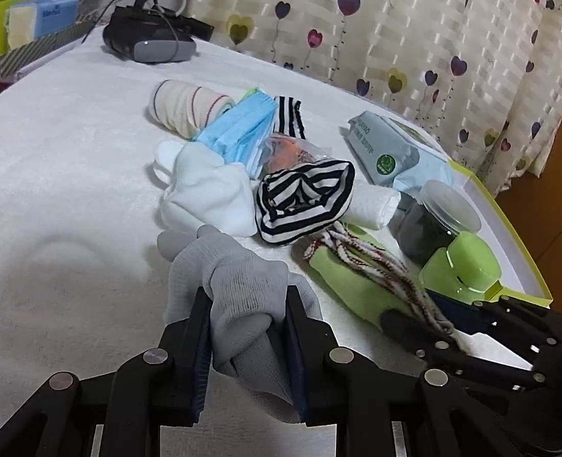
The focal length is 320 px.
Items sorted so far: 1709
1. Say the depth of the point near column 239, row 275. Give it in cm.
10.4
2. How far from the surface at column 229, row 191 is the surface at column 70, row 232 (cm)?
10.1
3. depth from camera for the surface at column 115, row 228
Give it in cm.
17.4
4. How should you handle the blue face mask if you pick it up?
Gently, by an edge, without tearing it.
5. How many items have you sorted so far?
I have sorted 1709 items so far.
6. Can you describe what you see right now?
I see a black gripper holding a soft grey cloth item above a white-covered table, with a pile of fabric items, a blue face mask, a rolled bandage, a wipes-style packet and some containers behind it, near a curtain with a heart pattern.
